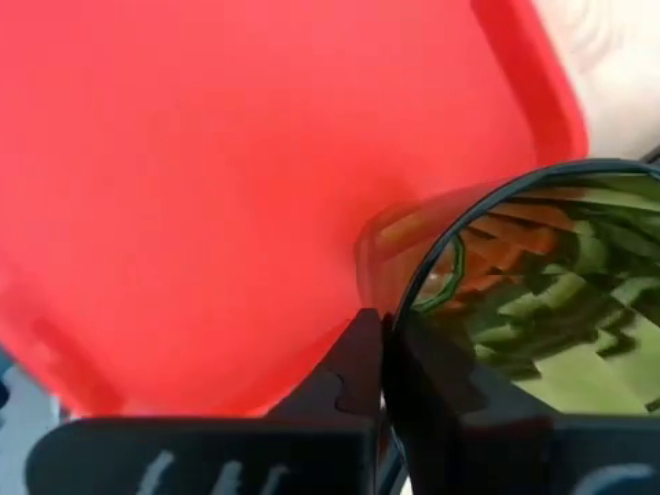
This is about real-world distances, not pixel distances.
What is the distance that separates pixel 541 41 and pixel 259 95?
156mm

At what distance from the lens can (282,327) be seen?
0.946 ft

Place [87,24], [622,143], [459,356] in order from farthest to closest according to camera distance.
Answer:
[622,143] → [87,24] → [459,356]

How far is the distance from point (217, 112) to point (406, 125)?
108 mm

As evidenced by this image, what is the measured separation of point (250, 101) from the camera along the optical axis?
249mm

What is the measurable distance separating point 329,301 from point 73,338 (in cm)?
16.6

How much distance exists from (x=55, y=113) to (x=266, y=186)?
12.2cm

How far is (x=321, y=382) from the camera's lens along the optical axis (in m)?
0.068

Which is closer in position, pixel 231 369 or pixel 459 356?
pixel 459 356

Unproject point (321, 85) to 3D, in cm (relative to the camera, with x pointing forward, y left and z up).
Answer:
(24.9, 0.5, 9.1)

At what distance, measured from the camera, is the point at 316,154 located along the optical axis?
0.850ft

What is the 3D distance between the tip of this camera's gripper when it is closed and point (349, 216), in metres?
0.165

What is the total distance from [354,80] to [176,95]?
0.325 feet

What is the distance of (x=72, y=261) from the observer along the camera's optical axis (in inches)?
10.63

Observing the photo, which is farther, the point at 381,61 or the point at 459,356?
the point at 381,61

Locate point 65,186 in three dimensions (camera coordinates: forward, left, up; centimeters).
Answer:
(25.7, 15.3, 3.5)

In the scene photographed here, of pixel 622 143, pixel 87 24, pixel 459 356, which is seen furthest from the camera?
pixel 622 143

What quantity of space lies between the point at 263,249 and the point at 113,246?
0.090 metres

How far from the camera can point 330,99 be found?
251 mm

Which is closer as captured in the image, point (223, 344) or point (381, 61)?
point (381, 61)

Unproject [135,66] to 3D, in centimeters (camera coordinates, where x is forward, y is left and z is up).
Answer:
(24.1, 10.6, 9.8)

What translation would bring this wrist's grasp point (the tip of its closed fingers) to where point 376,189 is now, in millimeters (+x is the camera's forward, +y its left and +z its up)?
(157, -16, 54)

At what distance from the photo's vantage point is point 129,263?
272 mm

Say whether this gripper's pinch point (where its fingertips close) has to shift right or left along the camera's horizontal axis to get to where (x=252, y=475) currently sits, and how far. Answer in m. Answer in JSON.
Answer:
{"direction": "left", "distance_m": 0.018}

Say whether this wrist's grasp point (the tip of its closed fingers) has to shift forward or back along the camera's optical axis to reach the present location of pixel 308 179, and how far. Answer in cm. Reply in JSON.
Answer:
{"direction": "forward", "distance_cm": 15.4}

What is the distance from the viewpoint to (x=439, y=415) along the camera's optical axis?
0.062m

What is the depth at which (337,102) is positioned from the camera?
0.252 m
